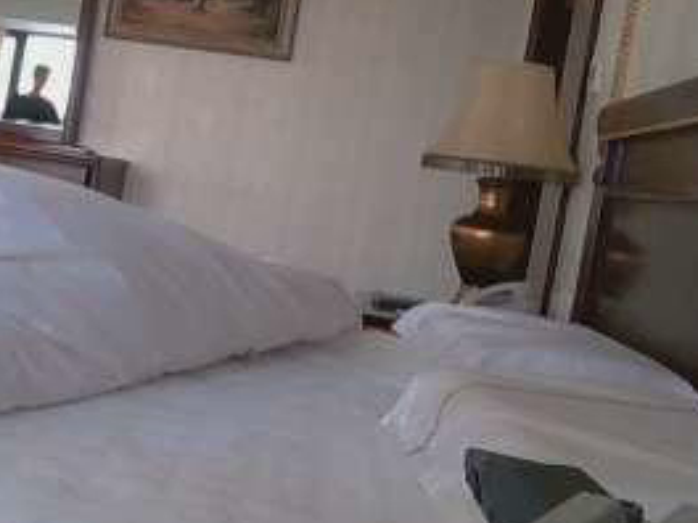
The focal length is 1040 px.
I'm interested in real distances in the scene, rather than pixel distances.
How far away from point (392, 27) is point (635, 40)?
1728 mm

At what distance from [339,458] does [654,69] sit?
1.57 m

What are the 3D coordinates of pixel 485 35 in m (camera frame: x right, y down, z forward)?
(0.531, -0.912, 4.291)

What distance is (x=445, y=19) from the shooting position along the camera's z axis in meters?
4.29

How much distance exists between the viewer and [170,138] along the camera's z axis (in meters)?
4.30

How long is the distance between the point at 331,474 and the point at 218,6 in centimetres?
338.0

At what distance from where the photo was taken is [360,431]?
141.9 centimetres

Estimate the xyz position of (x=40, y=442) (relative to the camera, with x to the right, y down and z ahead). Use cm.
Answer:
(-32.5, 19.2, 106.5)

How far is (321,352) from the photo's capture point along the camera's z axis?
6.539ft

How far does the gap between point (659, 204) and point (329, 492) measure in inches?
49.80

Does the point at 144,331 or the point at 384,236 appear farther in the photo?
the point at 384,236

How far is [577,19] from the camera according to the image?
130.36 inches

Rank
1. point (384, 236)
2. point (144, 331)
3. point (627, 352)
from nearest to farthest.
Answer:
1. point (144, 331)
2. point (627, 352)
3. point (384, 236)

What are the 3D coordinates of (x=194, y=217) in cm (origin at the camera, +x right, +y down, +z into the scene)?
(-65.2, -18.3, 429.8)

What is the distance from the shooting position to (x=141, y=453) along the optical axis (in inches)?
43.71

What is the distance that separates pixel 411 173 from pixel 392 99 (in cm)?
31.1

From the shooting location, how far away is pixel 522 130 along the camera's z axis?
2.92 meters

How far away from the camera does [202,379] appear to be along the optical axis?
1556 mm

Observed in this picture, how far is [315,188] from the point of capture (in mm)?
4319

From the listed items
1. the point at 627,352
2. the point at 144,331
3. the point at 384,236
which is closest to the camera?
the point at 144,331

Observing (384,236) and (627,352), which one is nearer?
(627,352)

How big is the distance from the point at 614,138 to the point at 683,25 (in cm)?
29.8
